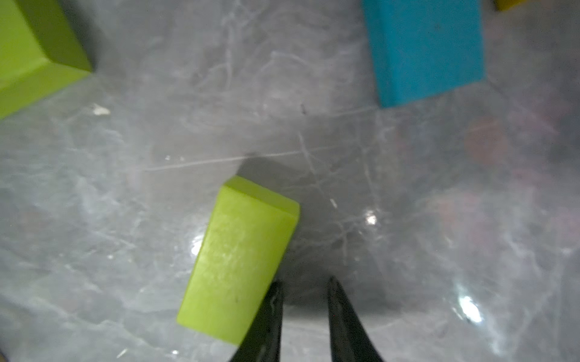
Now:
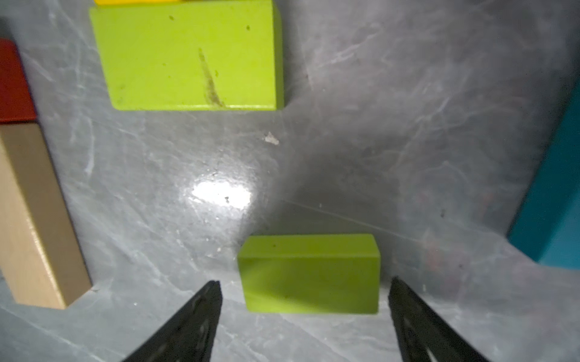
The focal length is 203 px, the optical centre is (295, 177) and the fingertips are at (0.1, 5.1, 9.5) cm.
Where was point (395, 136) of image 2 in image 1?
[212, 49]
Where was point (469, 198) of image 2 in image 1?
[318, 80]
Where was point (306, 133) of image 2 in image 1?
[129, 88]
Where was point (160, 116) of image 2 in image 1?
out of view
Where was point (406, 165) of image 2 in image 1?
[239, 75]
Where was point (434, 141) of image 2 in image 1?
[251, 37]
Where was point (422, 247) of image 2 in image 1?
[304, 156]
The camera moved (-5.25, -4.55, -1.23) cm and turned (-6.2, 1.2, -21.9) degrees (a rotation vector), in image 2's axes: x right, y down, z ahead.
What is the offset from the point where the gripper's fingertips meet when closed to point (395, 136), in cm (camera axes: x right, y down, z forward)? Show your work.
In image 1: (212, 49)
Lens distortion: small
Without the rotation = (212, 49) rotated by (6.2, -1.2, 21.9) degrees = (263, -10)
Disparity in y = -10 - 136 = -146 px
Pixels from centre = -10 - 177 = -187 px
Depth = (focal length * move down - pixels from centre * move ahead) / disparity = (203 * (-4.55) - (-187) * (-1.23)) / (-146) = (-923.65 - 230.01) / (-146) = -1153.66 / (-146) = 7.9 cm
Right of the camera = (x - centre x) * depth / focal length = (395 - 295) * 7.9 / 203 = 3.9 cm
Down from the camera = (y - centre y) * depth / focal length = (136 - 177) * 7.9 / 203 = -1.6 cm
Offset = (right, down, depth) - fingertips = (3.9, -1.6, 7.9) - (0.1, 5.1, 9.5) = (3.8, -6.7, -1.6) cm
Would closing now pinch that exact spot? no
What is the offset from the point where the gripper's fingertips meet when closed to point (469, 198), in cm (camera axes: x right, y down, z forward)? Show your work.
In image 1: (318, 80)
Lens distortion: small
Without the rotation = (318, 80) rotated by (6.2, -1.2, 21.9) degrees = (356, 68)
Disparity in y = 68 - 198 = -130 px
Pixels from centre = 68 - 177 = -109 px
Depth = (focal length * move down - pixels from centre * move ahead) / disparity = (203 * (-4.55) - (-109) * (-1.23)) / (-130) = (-923.65 - 134.07) / (-130) = -1057.72 / (-130) = 8.1 cm
Right of the camera = (x - centre x) * depth / focal length = (469 - 295) * 8.1 / 203 = 6.9 cm
Down from the camera = (y - centre y) * depth / focal length = (198 - 177) * 8.1 / 203 = 0.8 cm
Offset = (right, down, depth) - fingertips = (6.9, 0.8, 8.1) - (0.1, 5.1, 9.5) = (6.8, -4.3, -1.4) cm
Would closing now pinch that exact spot? no
